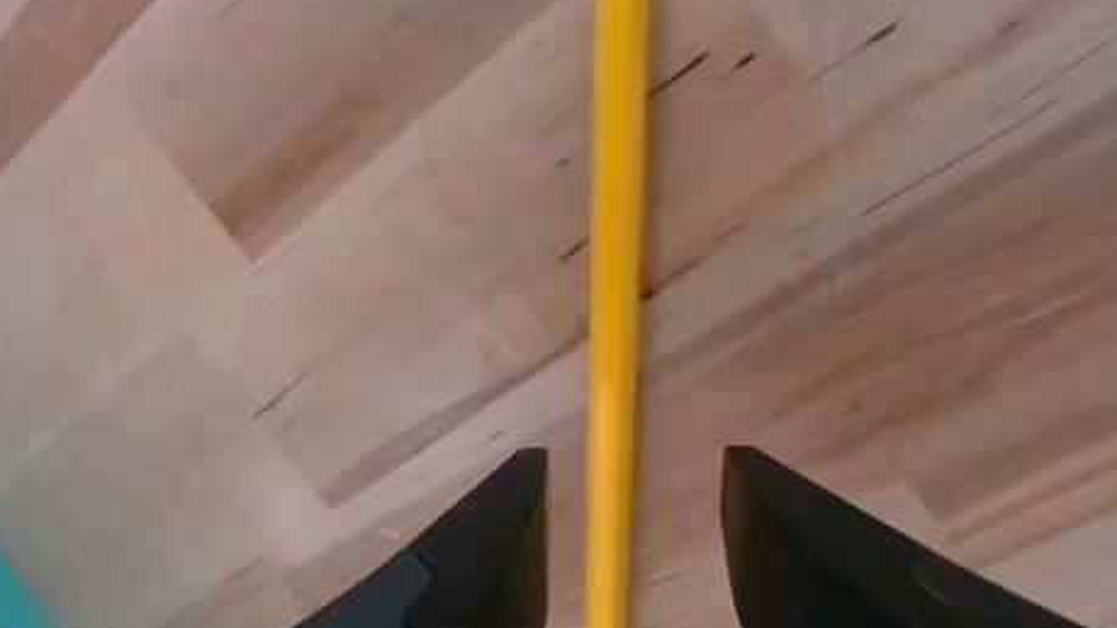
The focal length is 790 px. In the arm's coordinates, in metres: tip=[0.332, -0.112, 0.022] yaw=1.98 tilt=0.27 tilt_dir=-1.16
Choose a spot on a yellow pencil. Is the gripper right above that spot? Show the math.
Yellow pencil: at (619, 271)
Where the gripper would land: (679, 392)
Error right in the picture: about -0.010 m
Error up in the picture: about 0.022 m
Picture right, in the arm's axes = (cos(yaw), sin(yaw)) = (cos(1.98), sin(1.98)) = (-0.398, 0.917)
Picture up, in the arm's axes = (-sin(yaw), cos(yaw)) = (-0.917, -0.398)
Move = error right * picture right + error up * picture up = -0.010 * (-0.398, 0.917) + 0.022 * (-0.917, -0.398) = (-0.016, -0.018) m
Goal = tip + move = (0.332, -0.112) + (-0.016, -0.018) = (0.316, -0.130) m
Distance to move = sqrt((-0.016)^2 + (-0.018)^2) = 0.024 m
Lined up (within 0.02 m)? 0.024 >= 0.02, so no
